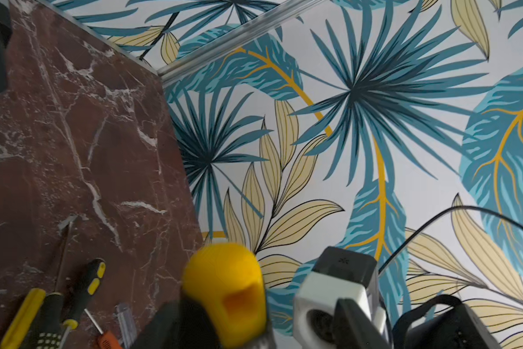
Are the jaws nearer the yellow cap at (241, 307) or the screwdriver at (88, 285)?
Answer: the yellow cap
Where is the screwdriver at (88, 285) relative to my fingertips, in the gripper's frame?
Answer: 20.5 cm to the left, 21.9 cm down, 18.7 cm forward
